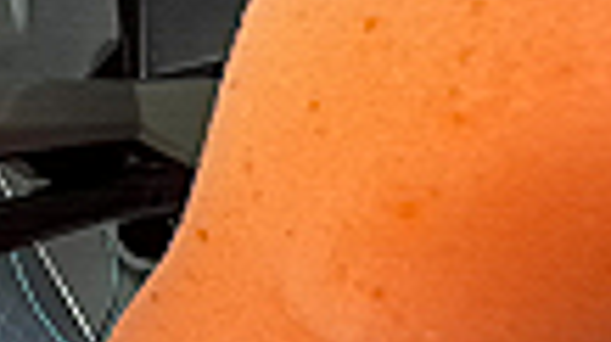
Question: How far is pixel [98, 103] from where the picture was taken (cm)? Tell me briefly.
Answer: Roughly 25.9 cm from the viewpoint.

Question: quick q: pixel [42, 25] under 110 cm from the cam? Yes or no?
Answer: yes

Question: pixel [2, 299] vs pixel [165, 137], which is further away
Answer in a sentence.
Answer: The more distant is pixel [2, 299].

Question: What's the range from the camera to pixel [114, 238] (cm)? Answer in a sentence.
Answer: That's 46.5 cm.

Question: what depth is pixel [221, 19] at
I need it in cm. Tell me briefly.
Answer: Looks like 48.0 cm.

